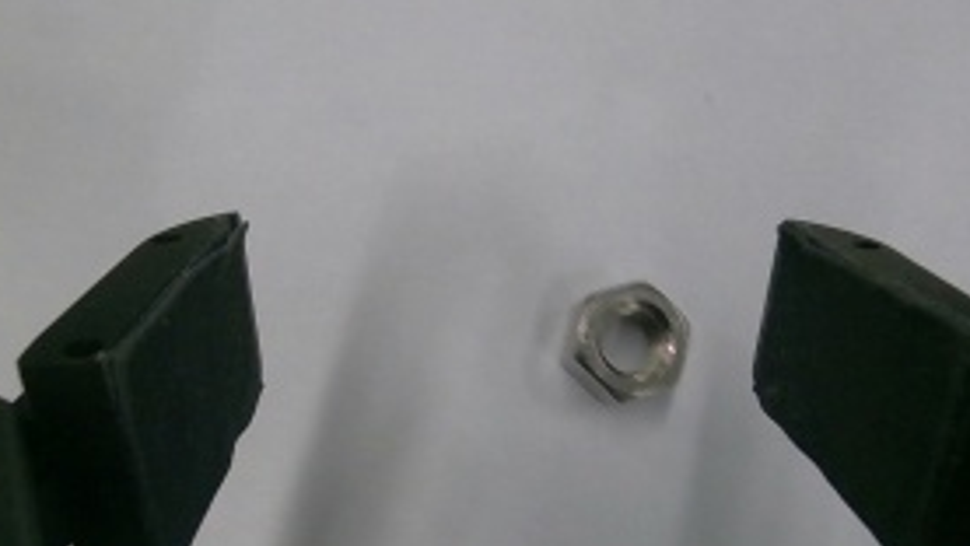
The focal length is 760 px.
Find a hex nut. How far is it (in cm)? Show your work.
Pixel: (632, 302)
Edge pixels: (565, 343), (688, 343)
Apparent span = 688 - 565 = 123 px
Actual span ≈ 2.3 cm
Depth = focal length * actual span / apparent span = 760 * 2.3 / 123 = 14.2 cm
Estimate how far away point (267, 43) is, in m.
0.15
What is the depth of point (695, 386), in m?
0.15
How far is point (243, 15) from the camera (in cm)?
15.5
